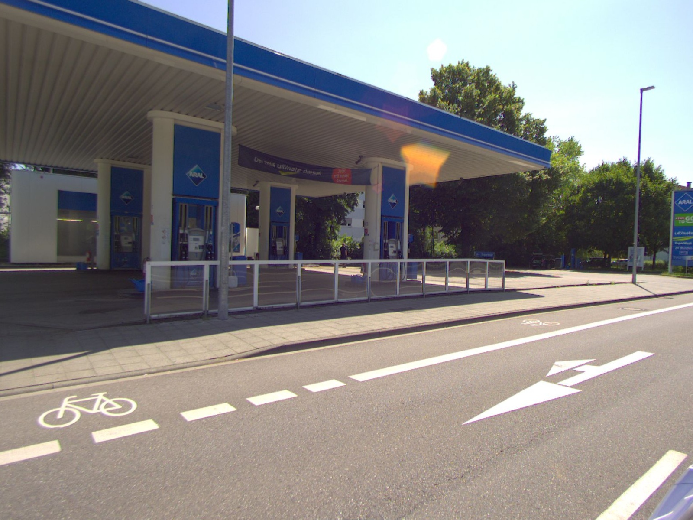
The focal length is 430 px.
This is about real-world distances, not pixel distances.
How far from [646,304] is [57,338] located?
52.1ft

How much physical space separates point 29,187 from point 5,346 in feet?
62.3

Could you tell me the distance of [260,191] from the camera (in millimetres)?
23281

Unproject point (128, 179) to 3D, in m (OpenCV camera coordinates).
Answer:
(-9.57, -3.43, 19.14)

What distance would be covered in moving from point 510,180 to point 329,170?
19.4m

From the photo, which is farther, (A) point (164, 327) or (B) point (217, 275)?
(B) point (217, 275)

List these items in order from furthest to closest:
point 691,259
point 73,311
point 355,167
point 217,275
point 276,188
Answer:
1. point 691,259
2. point 276,188
3. point 355,167
4. point 217,275
5. point 73,311

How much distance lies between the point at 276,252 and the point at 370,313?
14.7 metres

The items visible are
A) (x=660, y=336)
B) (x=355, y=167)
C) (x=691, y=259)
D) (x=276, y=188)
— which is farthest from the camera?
(x=691, y=259)

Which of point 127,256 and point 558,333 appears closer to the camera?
point 558,333

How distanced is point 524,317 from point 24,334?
9.97m

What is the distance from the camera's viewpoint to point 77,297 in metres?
11.1

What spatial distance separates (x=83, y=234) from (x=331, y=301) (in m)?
18.6

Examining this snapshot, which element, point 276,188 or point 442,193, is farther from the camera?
point 442,193

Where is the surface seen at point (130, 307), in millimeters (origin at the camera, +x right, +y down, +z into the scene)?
(-4704, 1008, 9527)

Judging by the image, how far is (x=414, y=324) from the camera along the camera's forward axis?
8608mm

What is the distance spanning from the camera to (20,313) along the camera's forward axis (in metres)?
8.65

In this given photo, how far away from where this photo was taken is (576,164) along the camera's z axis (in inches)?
1946

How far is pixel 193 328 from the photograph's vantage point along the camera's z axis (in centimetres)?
763

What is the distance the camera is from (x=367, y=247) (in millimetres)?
16314

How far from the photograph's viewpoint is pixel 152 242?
11.6 meters

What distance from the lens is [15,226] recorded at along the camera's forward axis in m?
21.1

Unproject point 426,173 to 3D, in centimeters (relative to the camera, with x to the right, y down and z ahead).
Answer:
(362, -376, 1925)
